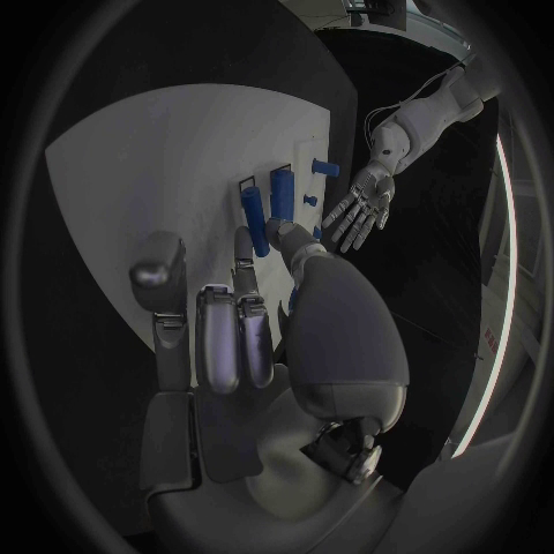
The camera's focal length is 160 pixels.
[request] Check which of the spot at (x=276, y=299) and the spot at (x=169, y=127) is farther from the camera.
[reply] spot at (x=276, y=299)
[request] Please estimate how far the spot at (x=282, y=177) lies from the spot at (x=331, y=161). (Unit: cm) Just the number.
[reply] 29.1
[request] In this photo, does the spot at (x=331, y=161) lie less than 50 centimetres from the point the shot was taken from? Yes or no?
[reply] Yes.
[request] Tell me how far into the scene the spot at (x=249, y=126) sits, measured from the camera. (Unit: cm) Just the number.
[reply] 12.6
